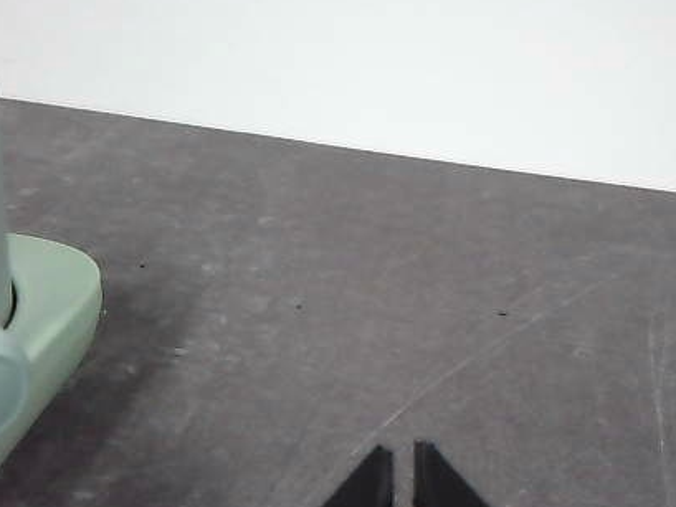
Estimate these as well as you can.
Measured from the camera, the point at (473, 235) is 22.6 inches away.
Measured from the camera, the point at (630, 94) is 26.6 inches away.
Measured from the camera, the point at (154, 486) is 12.1 inches away.
Measured from the camera, the point at (367, 218) is 22.8 inches away.
Measured from the camera, the point at (204, 416) is 13.7 inches away.
